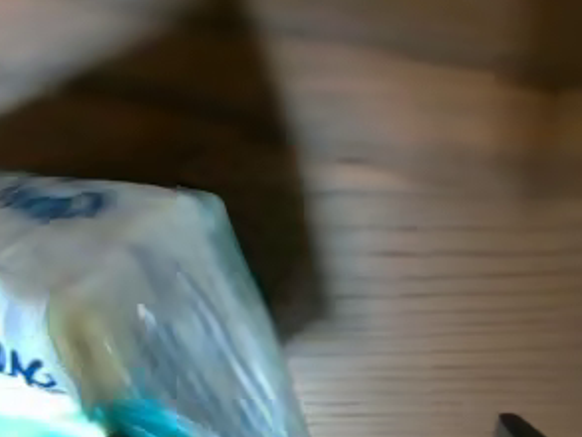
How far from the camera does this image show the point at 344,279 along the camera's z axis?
0.423 feet

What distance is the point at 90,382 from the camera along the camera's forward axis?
8.9 centimetres

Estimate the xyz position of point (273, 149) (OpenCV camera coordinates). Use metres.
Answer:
(-0.003, -0.012, 0.113)

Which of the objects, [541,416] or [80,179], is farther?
[541,416]

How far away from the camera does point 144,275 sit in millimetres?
92

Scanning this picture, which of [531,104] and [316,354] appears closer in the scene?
[531,104]

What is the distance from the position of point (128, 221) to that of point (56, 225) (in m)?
0.01

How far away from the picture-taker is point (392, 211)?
121 millimetres

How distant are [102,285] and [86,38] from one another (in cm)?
4.0

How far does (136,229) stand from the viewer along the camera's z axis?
3.73 inches

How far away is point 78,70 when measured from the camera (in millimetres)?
104

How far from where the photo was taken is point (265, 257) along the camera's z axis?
0.410 ft

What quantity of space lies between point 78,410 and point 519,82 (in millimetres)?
87

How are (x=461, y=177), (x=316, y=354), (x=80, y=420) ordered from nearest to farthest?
1. (x=80, y=420)
2. (x=461, y=177)
3. (x=316, y=354)

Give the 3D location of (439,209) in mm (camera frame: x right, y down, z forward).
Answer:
(28, -2, 122)

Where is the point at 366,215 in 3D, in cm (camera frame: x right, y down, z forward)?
(1.4, 0.0, 12.2)

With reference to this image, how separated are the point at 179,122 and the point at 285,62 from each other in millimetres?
20

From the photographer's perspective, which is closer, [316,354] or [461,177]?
[461,177]

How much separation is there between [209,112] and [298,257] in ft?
0.11

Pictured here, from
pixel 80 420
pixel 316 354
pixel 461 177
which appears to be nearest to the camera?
pixel 80 420

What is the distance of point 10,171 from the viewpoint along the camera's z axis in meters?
0.11

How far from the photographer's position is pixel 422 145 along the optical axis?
0.12 metres

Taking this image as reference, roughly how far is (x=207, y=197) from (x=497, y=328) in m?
0.07
